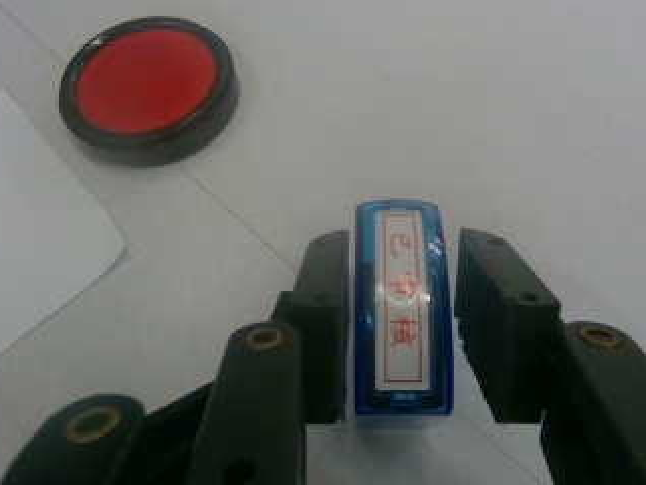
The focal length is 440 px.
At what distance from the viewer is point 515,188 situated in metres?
0.158

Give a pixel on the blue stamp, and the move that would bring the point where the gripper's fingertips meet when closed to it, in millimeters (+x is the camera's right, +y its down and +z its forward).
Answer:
(402, 304), offset (-4, 6, -26)

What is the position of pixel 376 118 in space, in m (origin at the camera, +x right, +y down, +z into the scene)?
(0.022, -0.051, 0.177)

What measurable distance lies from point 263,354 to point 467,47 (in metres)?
0.176

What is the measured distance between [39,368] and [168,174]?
0.257ft

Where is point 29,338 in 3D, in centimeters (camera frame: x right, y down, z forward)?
(-9.7, 3.2, 15.4)

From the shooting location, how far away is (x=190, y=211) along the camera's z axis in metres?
0.168

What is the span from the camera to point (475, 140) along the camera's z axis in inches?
6.63

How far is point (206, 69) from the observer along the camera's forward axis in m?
0.180

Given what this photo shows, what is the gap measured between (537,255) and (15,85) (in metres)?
0.228

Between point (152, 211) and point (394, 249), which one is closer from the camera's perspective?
point (394, 249)

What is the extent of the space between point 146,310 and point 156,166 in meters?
0.058

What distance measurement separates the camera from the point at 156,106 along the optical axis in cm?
17.4

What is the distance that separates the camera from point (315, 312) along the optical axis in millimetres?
74

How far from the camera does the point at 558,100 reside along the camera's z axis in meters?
0.173

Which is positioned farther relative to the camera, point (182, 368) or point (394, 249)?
point (182, 368)

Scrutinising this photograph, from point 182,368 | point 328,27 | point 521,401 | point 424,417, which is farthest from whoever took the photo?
point 328,27

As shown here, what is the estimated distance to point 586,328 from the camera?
0.068 metres
